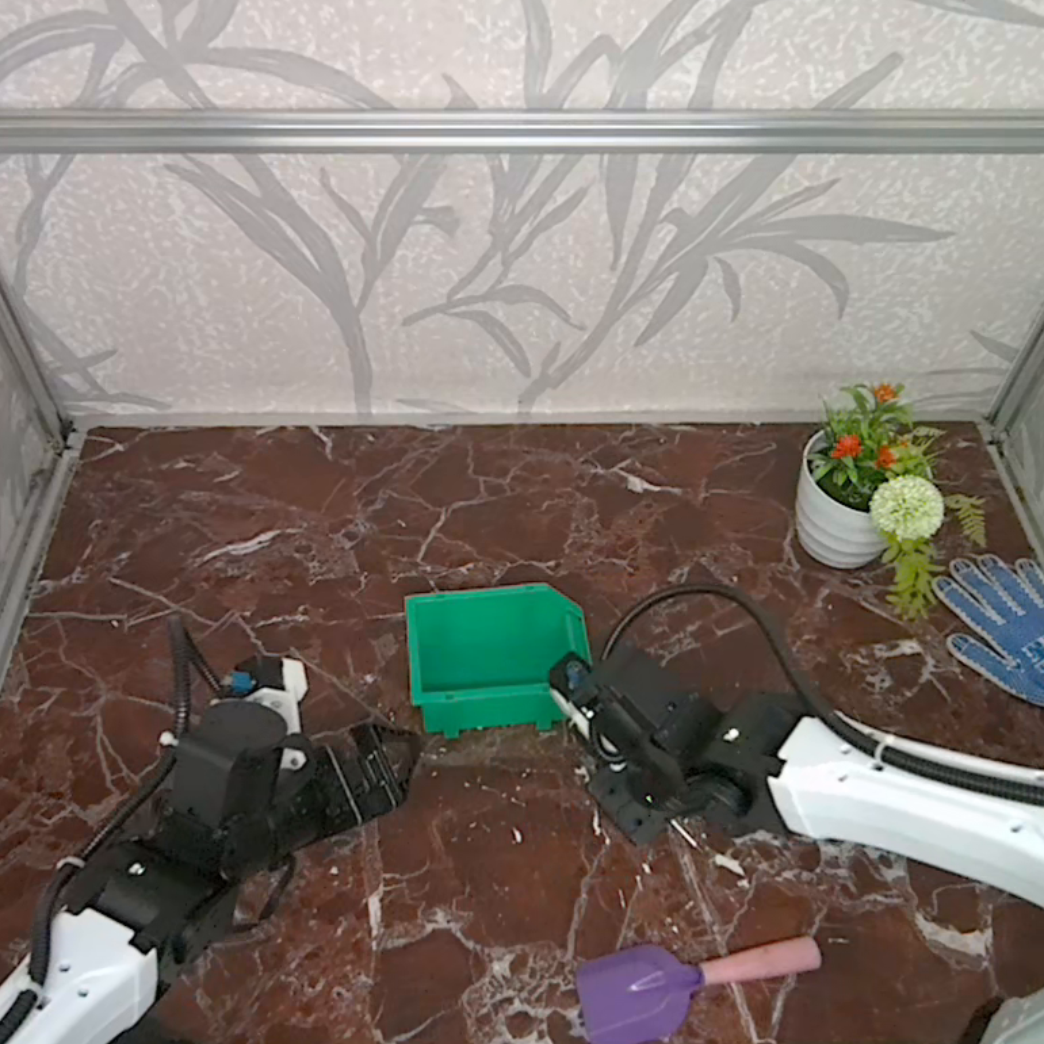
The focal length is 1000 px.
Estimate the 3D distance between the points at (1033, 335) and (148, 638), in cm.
106.2
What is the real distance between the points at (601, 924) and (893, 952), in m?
0.246
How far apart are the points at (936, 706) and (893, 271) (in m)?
0.484
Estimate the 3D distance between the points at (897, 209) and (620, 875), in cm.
74.3
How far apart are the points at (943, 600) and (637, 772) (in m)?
0.508
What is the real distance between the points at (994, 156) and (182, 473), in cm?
95.3
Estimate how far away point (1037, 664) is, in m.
1.018
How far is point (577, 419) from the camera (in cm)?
124.3
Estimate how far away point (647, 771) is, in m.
0.716
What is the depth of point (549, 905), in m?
0.867
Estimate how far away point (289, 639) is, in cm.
104.1
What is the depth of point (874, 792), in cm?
54.3
